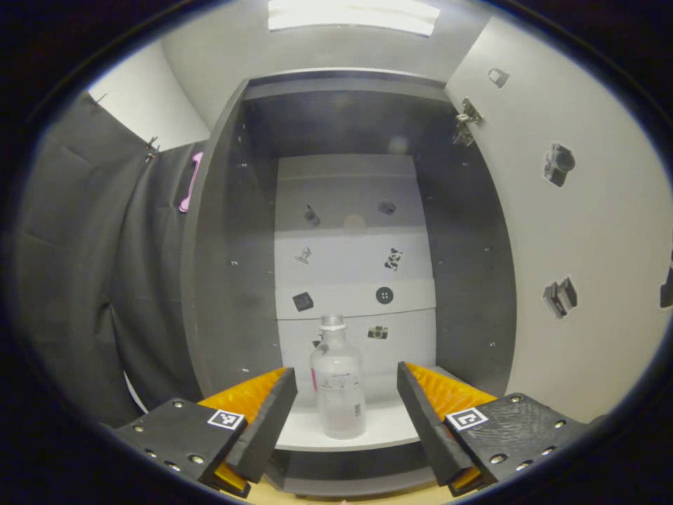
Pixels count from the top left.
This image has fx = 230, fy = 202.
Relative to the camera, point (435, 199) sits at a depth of 46.5 cm.
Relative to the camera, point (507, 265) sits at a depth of 23.5 cm.
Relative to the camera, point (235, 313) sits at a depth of 26.8 cm.
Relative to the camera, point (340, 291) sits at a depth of 49.5 cm.
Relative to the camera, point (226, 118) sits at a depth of 23.0 cm.
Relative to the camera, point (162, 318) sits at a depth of 60.1 cm.
